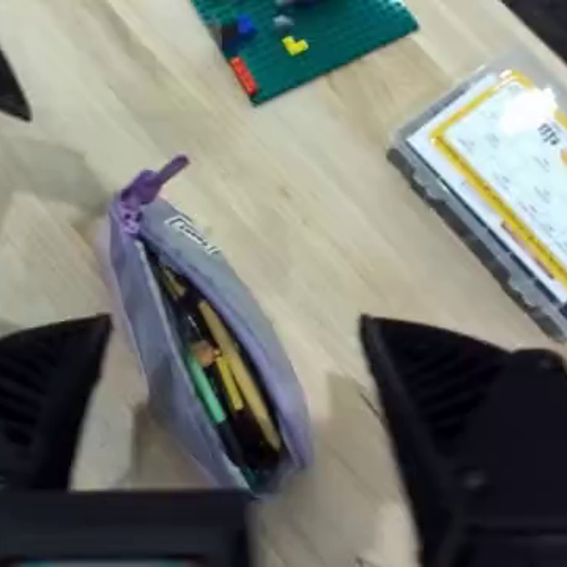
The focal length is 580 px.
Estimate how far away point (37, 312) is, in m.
0.428
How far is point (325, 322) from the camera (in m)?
0.429
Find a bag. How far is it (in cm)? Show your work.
Pixel: (227, 400)
Endpoints: (121, 193), (273, 489)
Apparent span = √((273 − 121)² + (489 − 193)²) = 333 px
Real span ≈ 20.5 cm
Distance from the camera = focal length × real span / apparent span = 580 × 20.5 / 333 = 35.7 cm
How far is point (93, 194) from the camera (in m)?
0.451
